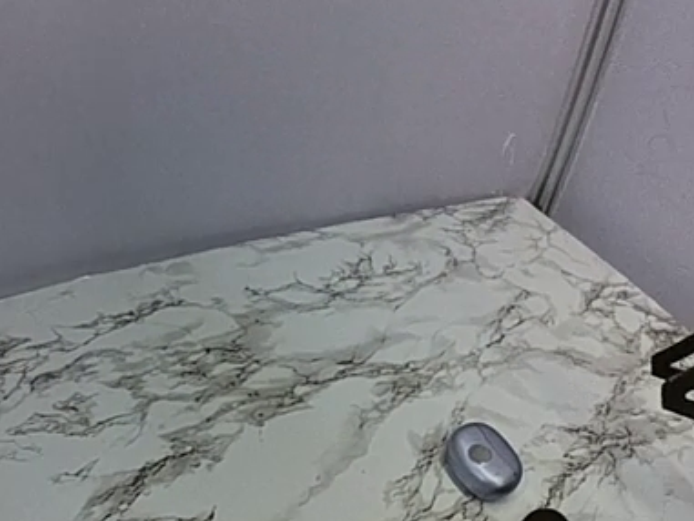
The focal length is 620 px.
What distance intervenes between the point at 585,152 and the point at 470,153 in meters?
0.195

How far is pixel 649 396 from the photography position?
0.551 meters

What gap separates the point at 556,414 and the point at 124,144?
1.457 ft

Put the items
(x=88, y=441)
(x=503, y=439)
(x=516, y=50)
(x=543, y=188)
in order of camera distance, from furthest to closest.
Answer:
1. (x=543, y=188)
2. (x=516, y=50)
3. (x=503, y=439)
4. (x=88, y=441)

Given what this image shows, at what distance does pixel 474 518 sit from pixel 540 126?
57.7cm

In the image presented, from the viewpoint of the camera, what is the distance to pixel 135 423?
41.5 cm

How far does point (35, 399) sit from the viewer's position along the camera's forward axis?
41.1 centimetres

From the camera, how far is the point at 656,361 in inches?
15.86

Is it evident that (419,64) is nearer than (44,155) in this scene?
No

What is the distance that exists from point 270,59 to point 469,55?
0.249m

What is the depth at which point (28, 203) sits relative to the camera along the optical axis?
1.593 feet

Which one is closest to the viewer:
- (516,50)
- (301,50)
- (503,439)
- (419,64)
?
(503,439)

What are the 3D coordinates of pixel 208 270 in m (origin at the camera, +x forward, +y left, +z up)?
(0.580, 0.132, -0.009)

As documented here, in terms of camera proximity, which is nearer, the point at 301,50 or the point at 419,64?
the point at 301,50

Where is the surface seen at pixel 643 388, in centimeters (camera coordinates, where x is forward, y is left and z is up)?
(55.7, -29.8, -11.9)

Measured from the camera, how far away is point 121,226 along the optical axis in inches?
21.81

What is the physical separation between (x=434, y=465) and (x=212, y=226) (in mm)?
328

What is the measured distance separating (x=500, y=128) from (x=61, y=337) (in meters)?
0.578

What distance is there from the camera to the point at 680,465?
480 mm

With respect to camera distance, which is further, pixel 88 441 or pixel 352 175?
pixel 352 175

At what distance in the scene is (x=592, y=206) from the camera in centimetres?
83.4

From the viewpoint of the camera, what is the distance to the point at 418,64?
643 mm

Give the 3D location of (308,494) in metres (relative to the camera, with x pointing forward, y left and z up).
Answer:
(0.395, 0.025, -0.158)
